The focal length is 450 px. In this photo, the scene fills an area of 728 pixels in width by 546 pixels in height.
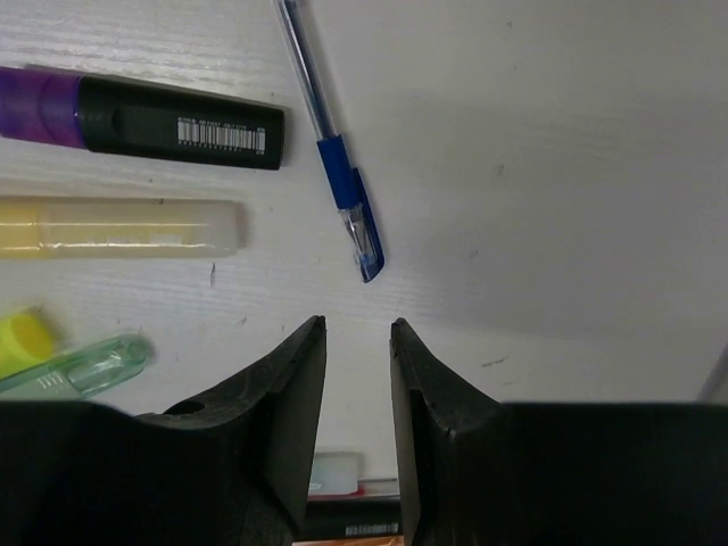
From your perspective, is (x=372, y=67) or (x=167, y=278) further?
(x=167, y=278)

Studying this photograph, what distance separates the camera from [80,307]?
0.213m

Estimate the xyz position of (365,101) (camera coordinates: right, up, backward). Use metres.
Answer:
(-0.003, 0.067, -0.177)

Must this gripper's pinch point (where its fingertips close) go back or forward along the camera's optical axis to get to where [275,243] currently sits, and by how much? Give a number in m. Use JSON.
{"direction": "forward", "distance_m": 0.053}

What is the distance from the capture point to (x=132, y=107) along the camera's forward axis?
0.535ft

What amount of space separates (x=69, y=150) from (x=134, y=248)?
0.047 metres

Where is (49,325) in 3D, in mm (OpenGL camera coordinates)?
(-159, -27, -216)

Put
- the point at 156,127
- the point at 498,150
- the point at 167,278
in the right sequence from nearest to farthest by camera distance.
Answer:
1. the point at 156,127
2. the point at 498,150
3. the point at 167,278

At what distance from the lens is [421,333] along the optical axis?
0.226m

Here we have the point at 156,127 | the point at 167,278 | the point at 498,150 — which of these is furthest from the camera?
the point at 167,278

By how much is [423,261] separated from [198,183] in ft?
0.343

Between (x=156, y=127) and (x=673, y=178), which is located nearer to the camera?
(x=156, y=127)

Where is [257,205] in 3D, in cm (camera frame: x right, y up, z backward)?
(-5.1, 2.8, -19.4)

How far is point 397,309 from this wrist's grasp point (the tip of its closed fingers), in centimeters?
7.2

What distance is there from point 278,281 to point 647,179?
17.2cm

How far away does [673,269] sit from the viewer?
21.4 cm

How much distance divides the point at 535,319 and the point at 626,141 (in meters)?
0.091

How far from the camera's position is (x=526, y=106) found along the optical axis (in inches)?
7.07

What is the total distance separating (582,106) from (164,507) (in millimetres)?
194

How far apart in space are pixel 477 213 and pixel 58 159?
0.583ft

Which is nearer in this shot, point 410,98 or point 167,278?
point 410,98

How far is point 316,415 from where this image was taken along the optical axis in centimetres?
12.6

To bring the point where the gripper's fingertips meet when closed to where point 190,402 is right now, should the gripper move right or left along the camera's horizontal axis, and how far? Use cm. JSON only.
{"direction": "left", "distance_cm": 2.7}

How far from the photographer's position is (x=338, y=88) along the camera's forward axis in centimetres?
17.4

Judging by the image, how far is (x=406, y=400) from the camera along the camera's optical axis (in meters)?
0.082

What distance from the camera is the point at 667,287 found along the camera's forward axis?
0.218m

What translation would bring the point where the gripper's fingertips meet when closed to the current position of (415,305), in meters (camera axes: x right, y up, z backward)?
(0.026, 0.002, -0.069)
